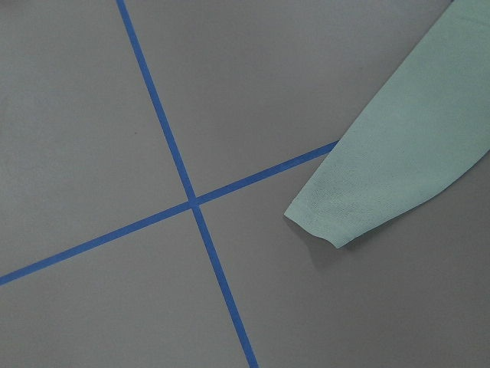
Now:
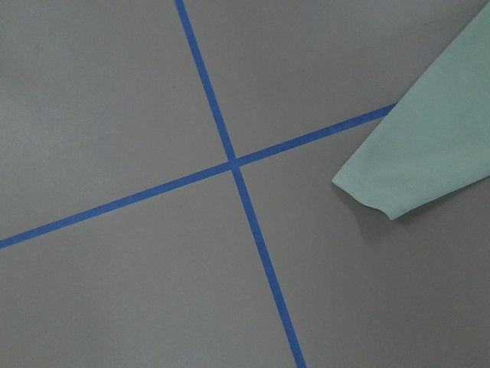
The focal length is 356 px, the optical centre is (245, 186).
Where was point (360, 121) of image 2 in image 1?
[307, 158]
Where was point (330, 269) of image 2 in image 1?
[287, 298]
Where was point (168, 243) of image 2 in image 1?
[133, 282]
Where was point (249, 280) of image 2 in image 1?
[211, 313]
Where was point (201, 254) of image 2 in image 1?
[165, 291]
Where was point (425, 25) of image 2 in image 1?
[360, 70]
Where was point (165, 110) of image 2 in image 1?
[128, 155]
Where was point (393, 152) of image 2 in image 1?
[338, 186]
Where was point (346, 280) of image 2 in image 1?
[302, 308]
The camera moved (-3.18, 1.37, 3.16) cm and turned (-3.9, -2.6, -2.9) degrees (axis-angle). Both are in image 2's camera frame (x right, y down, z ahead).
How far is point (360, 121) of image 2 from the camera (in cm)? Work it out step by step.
Match in image 1: (307, 158)
Lens distortion: small
With the camera's turn undone = (307, 158) rotated by (3.9, 2.6, 2.9) degrees = (326, 137)
Shift in x = 326 − 360 = -34 px
Pixels from centre = 326 − 245 = 81 px
Depth = (focal length × move right − pixels from centre × move ahead) ÷ shift = (356 × (-3.18) − 81 × 3.16) ÷ (-34) = (-1132.08 − 255.96) ÷ (-34) = -1388.04 ÷ (-34) = 40.8 cm
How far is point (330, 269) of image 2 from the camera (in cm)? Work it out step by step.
Match in image 1: (287, 298)
Lens distortion: small
With the camera's turn undone = (287, 298) rotated by (3.9, 2.6, 2.9) degrees = (297, 275)
Shift in x = 297 − 330 = -33 px
Pixels from centre = 297 − 245 = 52 px
Depth = (focal length × move right − pixels from centre × move ahead) ÷ shift = (356 × (-3.18) − 52 × 3.16) ÷ (-33) = (-1132.08 − 164.32) ÷ (-33) = -1296.4 ÷ (-33) = 39.3 cm
